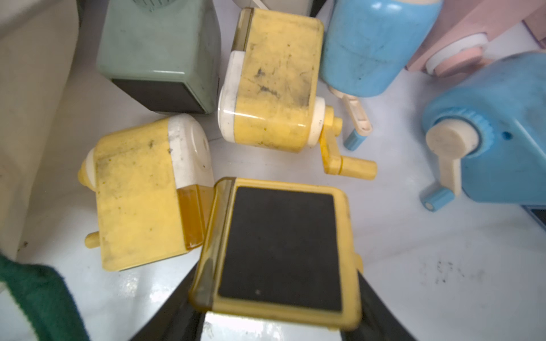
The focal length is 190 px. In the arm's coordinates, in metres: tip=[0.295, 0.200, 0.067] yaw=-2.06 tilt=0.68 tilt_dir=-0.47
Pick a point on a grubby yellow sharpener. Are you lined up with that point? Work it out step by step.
Grubby yellow sharpener: pixel (273, 114)
Where the gripper would land if it went straight down: (267, 272)
Offset right in the image ~ 0.004 m
Offset up in the image ~ 0.082 m
Image right, in the arm's axes = (cos(yaw), sin(yaw)) = (cos(-2.06), sin(-2.06)) = (-0.470, -0.883)
Image up, in the arm's axes = (-sin(yaw), cos(yaw)) = (0.883, -0.470)
Move = offset right * image right + offset up * image up = 0.004 * (-0.470, -0.883) + 0.082 * (0.883, -0.470) = (0.071, -0.042) m
New position = tip + move = (0.295, 0.200) + (0.071, -0.042) = (0.366, 0.158) m
Distance to move = sqrt(0.071**2 + (-0.042)**2) = 0.082 m
Lined up (within 0.02 m)? 0.082 >= 0.02, so no
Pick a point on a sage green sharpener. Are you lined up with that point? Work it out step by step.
Sage green sharpener: pixel (160, 47)
Where the gripper would land if it went straight down: (267, 272)
Offset right in the image ~ -0.060 m
Offset up in the image ~ 0.110 m
Image right, in the arm's axes = (cos(yaw), sin(yaw)) = (cos(-2.06), sin(-2.06)) = (-0.470, -0.883)
Image up, in the arm's axes = (-sin(yaw), cos(yaw)) = (0.883, -0.470)
Move = offset right * image right + offset up * image up = -0.060 * (-0.470, -0.883) + 0.110 * (0.883, -0.470) = (0.125, 0.001) m
New position = tip + move = (0.295, 0.200) + (0.125, 0.001) = (0.420, 0.201) m
Distance to move = sqrt(0.125**2 + 0.001**2) = 0.125 m
Lined up (within 0.02 m)? 0.125 >= 0.02, so no
